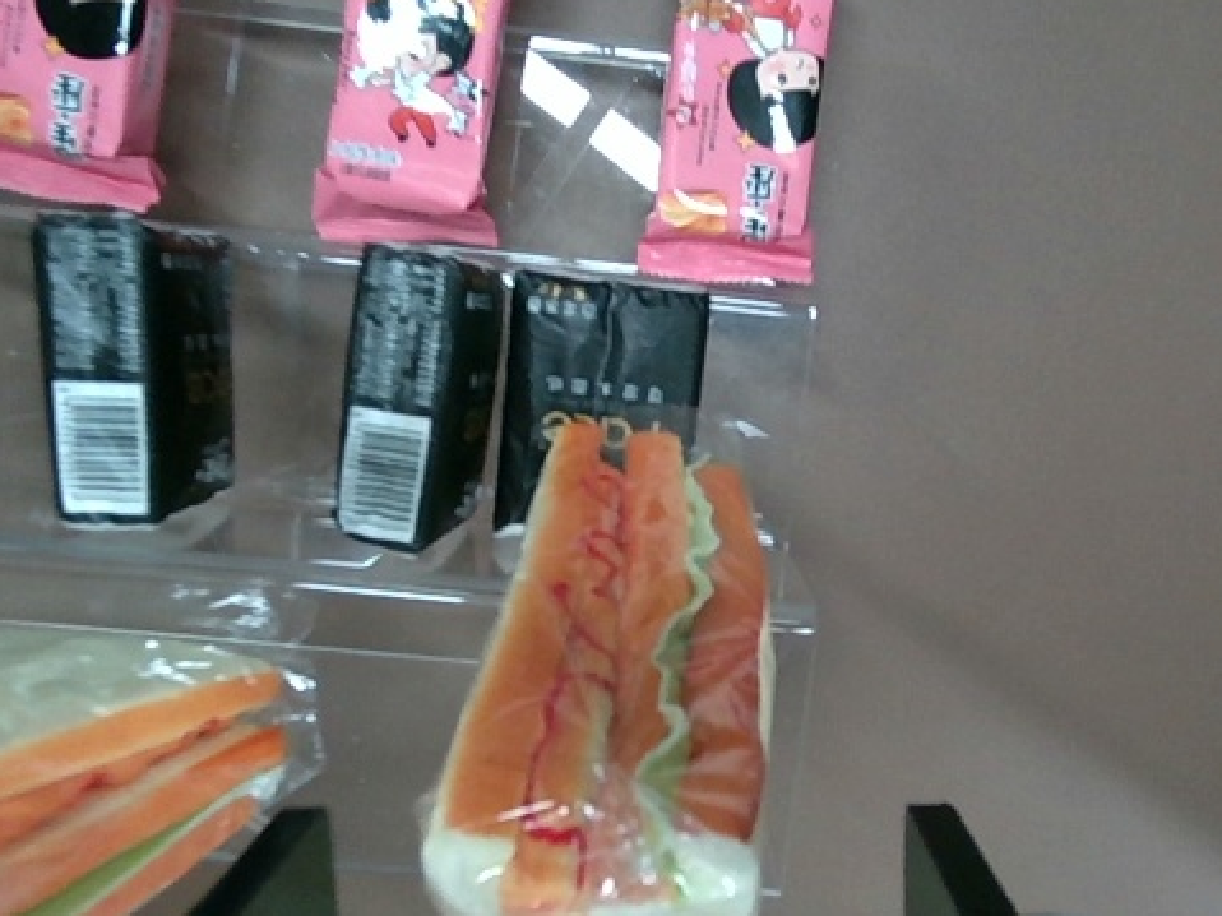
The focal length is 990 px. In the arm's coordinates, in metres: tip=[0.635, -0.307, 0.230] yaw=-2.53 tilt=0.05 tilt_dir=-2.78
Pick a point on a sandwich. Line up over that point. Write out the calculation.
Sandwich: pixel (618, 723)
Going straight down, the gripper lands at: (628, 816)
Gap right in the picture ≈ -0.001 m
Gap up in the picture ≈ 0.014 m
Picture right, in the arm's axes = (cos(yaw), sin(yaw)) = (cos(-2.53), sin(-2.53)) = (-0.819, -0.574)
Picture up, in the arm's axes = (-sin(yaw), cos(yaw)) = (0.574, -0.819)
Move = gap right × picture right + gap up × picture up = -0.001 × (-0.819, -0.574) + 0.014 × (0.574, -0.819) = (0.009, -0.011) m
Target = tip + move = (0.635, -0.307) + (0.009, -0.011) = (0.644, -0.318) m
Distance to move = √(0.009² + (-0.011)²) = 0.014 m
Lined up already (within 0.02 m)? 0.014 < 0.02, so yes
